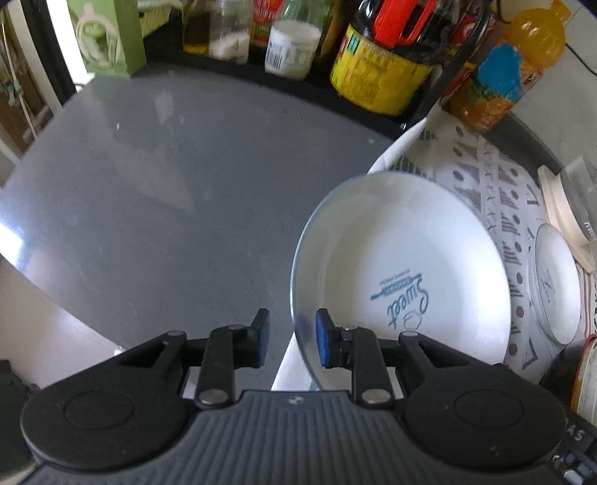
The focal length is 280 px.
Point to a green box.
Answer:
[111,37]

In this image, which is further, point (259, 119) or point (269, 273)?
point (259, 119)

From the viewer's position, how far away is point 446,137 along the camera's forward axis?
32.2 cm

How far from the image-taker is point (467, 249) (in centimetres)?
22.2

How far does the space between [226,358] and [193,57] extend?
0.347 m

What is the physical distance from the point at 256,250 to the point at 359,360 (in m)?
0.157

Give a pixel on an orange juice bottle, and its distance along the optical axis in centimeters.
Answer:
(500, 75), 24.6 centimeters

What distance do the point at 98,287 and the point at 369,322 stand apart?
218mm

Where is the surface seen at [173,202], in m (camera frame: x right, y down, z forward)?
(-0.105, -0.041, 0.222)

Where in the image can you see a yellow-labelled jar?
(380, 71)

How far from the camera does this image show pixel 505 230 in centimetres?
29.1

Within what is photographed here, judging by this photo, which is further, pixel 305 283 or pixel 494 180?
pixel 494 180

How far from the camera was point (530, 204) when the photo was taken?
0.323m

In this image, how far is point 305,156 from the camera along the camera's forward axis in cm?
26.4

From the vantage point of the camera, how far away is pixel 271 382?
191 millimetres

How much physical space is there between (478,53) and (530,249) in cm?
29.5

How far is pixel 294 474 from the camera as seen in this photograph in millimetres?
38

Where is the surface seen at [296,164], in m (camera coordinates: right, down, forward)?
(0.002, -0.082, 0.258)

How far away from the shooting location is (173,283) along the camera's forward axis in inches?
7.91

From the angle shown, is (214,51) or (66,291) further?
(214,51)
